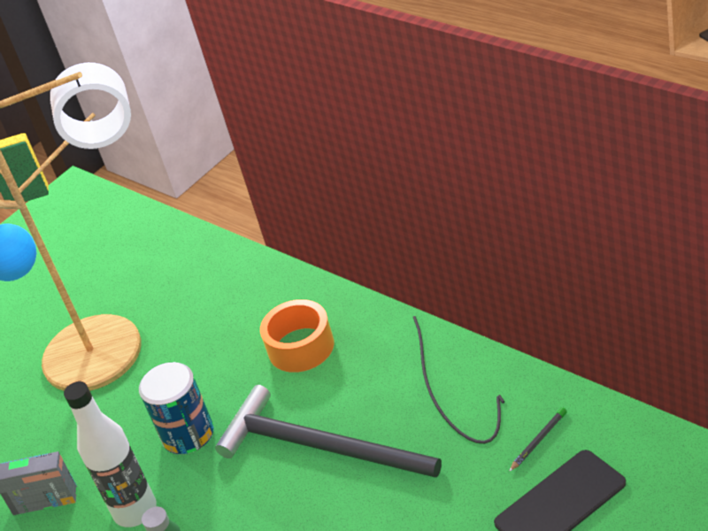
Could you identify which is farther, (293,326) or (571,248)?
(571,248)

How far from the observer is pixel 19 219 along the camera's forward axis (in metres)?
2.33

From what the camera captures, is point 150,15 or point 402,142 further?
point 150,15

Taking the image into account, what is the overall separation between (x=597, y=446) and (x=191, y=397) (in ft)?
1.73

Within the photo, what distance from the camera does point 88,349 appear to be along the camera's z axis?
6.639 feet

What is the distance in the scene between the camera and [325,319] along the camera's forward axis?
75.78 inches

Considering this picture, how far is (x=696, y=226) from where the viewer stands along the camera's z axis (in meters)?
2.02

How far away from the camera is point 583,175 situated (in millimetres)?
2112

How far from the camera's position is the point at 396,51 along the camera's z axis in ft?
7.27

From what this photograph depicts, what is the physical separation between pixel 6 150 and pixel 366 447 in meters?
0.63

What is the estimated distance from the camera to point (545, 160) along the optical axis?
214.7 cm

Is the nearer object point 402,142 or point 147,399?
point 147,399

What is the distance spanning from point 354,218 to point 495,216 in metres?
0.38

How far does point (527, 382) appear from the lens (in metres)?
1.83

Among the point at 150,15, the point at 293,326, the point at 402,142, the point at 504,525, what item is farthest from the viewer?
the point at 150,15

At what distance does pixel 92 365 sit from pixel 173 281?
201mm

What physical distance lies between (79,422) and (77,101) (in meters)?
2.02

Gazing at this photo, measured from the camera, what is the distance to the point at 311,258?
9.261ft

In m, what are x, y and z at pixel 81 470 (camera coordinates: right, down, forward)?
(-0.370, 0.279, 1.874)

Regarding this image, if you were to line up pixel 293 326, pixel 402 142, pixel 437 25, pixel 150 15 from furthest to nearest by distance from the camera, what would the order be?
pixel 150 15, pixel 402 142, pixel 437 25, pixel 293 326

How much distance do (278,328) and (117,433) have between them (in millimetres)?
347

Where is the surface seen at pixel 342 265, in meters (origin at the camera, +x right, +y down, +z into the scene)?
(-0.024, -0.001, 2.758)

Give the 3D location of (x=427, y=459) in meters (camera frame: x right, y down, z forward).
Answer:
(0.093, 0.244, 1.731)
